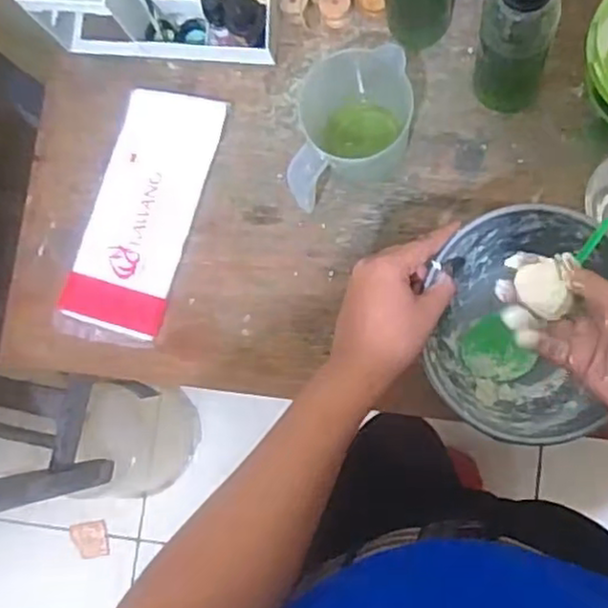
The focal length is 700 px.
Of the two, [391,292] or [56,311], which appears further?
[56,311]

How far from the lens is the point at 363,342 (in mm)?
531

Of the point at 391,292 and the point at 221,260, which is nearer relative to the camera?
the point at 391,292

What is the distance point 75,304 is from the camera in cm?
74.4

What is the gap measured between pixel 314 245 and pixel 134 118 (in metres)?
0.234

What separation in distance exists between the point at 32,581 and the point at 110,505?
0.930 ft

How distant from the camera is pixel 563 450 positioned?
4.201ft

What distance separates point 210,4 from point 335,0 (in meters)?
0.126

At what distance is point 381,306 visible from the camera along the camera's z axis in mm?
533

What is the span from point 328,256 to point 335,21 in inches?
9.70

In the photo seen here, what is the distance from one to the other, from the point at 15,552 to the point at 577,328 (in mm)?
1493

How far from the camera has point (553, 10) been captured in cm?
55.9

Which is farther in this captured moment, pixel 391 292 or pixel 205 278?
pixel 205 278

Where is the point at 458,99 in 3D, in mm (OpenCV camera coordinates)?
(164, -210, 714)

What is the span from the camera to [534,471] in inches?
50.87

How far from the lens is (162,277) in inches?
28.94

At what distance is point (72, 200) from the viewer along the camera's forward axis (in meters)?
0.766

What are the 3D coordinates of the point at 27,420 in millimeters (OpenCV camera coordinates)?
(-415, 181, 1120)

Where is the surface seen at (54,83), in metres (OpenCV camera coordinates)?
(-0.257, -0.232, 0.785)

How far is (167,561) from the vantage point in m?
0.438

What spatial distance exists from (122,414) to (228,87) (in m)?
0.763
